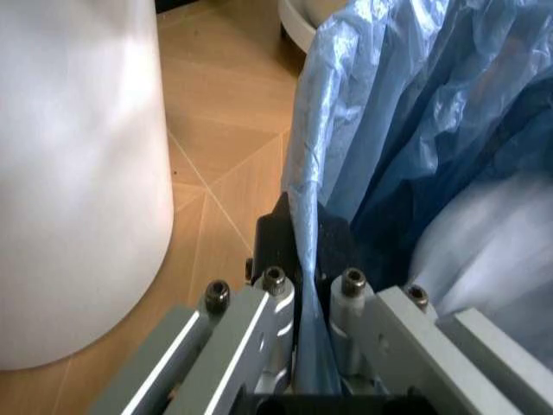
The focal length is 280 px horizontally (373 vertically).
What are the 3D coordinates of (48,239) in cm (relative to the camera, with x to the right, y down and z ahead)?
(-18.9, 2.0, 23.2)

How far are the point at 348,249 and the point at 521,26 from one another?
144 mm

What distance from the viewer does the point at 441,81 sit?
175mm

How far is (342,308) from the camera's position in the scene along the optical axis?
8.6 cm

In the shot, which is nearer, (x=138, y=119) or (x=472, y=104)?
(x=472, y=104)

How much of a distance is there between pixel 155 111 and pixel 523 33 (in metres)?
0.304

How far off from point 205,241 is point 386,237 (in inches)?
12.66

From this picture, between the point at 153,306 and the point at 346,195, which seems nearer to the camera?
the point at 346,195

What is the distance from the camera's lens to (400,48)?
0.476 ft

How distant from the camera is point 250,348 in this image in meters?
0.073

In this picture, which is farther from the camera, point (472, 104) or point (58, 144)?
point (58, 144)

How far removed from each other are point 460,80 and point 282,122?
0.500m

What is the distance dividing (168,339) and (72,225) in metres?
0.223

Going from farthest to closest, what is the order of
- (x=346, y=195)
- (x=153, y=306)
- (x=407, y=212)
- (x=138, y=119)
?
(x=153, y=306), (x=138, y=119), (x=407, y=212), (x=346, y=195)

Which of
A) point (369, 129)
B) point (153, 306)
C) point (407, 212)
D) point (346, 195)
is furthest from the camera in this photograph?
point (153, 306)

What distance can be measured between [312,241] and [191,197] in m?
0.452

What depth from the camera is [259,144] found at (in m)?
0.609

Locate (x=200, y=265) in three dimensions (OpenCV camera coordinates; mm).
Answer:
(-123, 71, 466)

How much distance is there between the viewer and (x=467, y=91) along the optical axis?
17.3cm

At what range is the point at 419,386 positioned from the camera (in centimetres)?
6.4

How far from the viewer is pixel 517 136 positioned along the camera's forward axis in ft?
0.602

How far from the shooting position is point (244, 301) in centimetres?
8.1

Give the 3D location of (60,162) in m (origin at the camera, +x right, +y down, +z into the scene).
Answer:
(-0.159, -0.026, 0.205)
